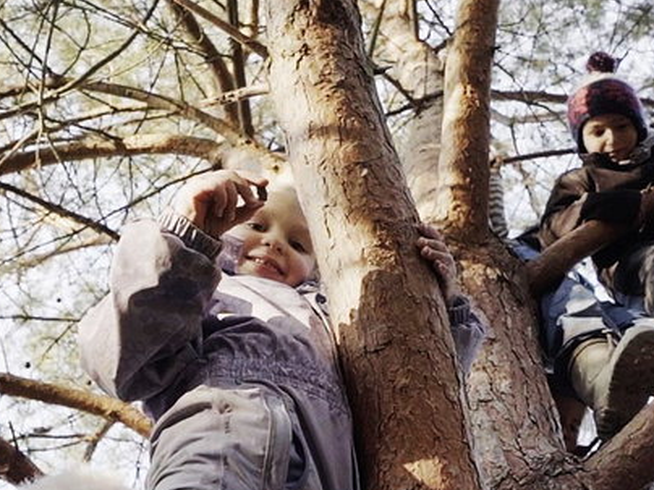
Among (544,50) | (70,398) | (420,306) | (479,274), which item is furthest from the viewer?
(544,50)

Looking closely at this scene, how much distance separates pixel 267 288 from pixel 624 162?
70.3 inches

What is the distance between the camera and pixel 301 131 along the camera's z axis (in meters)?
1.74

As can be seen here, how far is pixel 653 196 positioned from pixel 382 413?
5.51 ft

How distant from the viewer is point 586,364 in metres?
2.44

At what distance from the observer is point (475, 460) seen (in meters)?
1.27

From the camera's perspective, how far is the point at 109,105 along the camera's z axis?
12.3ft

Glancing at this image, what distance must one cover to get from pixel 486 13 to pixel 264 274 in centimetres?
125

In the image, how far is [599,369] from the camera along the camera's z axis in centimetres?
237

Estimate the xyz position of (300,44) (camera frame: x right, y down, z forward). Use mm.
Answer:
(-53, -377, 1870)

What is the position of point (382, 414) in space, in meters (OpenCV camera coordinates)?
(0.07, 0.23, 1.30)

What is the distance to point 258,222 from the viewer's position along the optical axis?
6.32ft

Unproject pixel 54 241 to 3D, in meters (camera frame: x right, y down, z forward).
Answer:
(-1.07, -0.01, 3.77)

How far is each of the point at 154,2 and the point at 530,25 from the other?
241 centimetres

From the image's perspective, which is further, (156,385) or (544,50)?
(544,50)

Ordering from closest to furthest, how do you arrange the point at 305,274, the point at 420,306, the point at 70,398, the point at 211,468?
the point at 211,468 → the point at 420,306 → the point at 305,274 → the point at 70,398

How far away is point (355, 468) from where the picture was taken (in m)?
1.32

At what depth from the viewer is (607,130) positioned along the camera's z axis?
3.24 m

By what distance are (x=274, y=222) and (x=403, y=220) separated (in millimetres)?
408

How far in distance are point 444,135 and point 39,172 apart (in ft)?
5.73

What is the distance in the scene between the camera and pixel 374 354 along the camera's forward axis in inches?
53.6

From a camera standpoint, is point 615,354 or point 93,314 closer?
point 93,314
